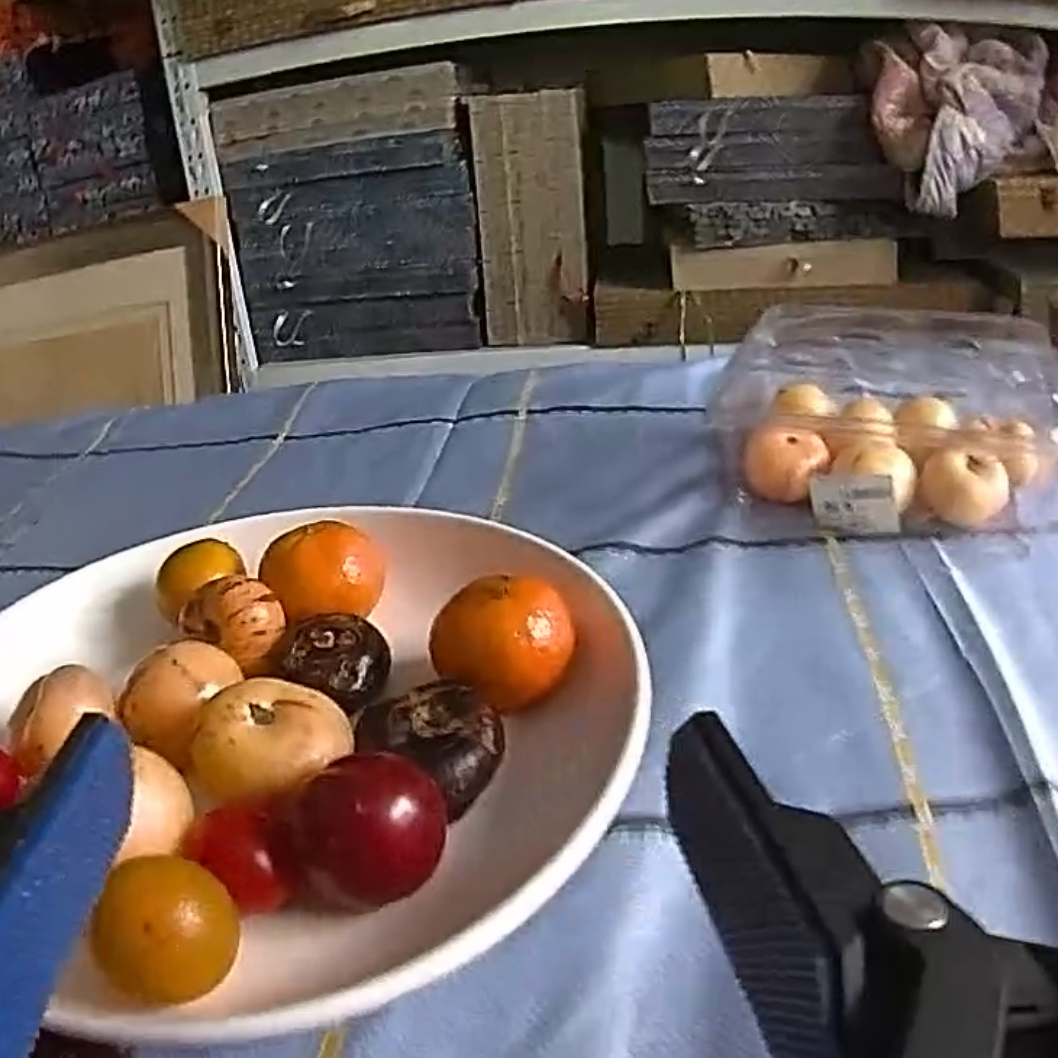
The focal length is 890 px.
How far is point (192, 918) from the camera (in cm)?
18.3
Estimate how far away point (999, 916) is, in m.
0.174
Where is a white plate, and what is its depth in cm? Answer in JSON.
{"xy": [309, 968], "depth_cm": 20.1}
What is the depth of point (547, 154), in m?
1.241
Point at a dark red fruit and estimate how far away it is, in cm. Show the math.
Position in the image: (374, 818)
Endpoints: (301, 863), (443, 792)
Size in pixels = √((443 - 301)² + (863 - 792)²) = 159 px
Physical size ≈ 3.9 cm
Depth = focal length · physical size / size in pixels = 890 · 3.9 / 159 = 21.8 cm
